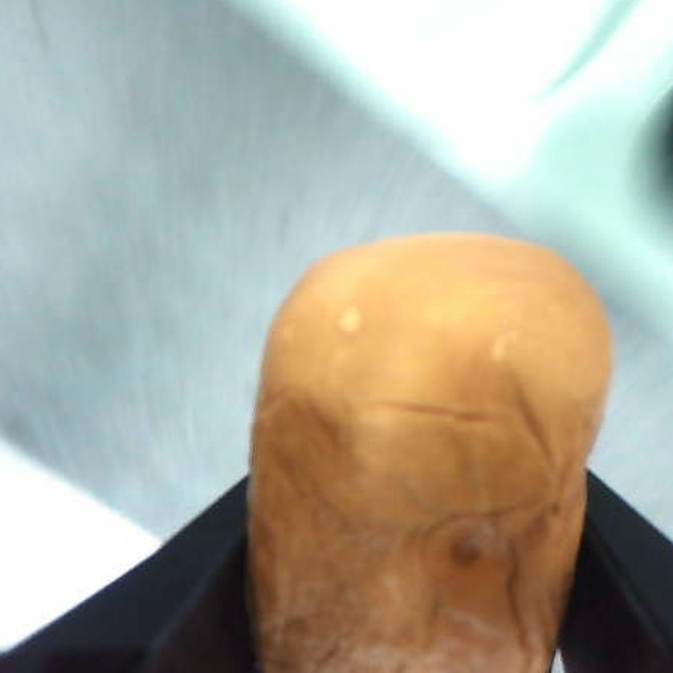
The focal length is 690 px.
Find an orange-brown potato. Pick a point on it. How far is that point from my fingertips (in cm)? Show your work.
Where the fingertips would meet: at (411, 469), depth ≈ 12.3 cm
Orange-brown potato: at (435, 371), depth ≈ 8.0 cm
Forward = object depth − fingertip depth = 8.0 − 12.3 = -4.3 cm
Right of the fingertips ≈ 0.2 cm
Down from the fingertips ≈ -2.2 cm
Total distance = √(forward² + right² + down²) = √((-4.3)² + 0.2² + (-2.2)²) = 4.8 cm
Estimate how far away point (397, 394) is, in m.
0.080
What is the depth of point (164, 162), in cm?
25.5
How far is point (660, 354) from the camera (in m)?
0.254
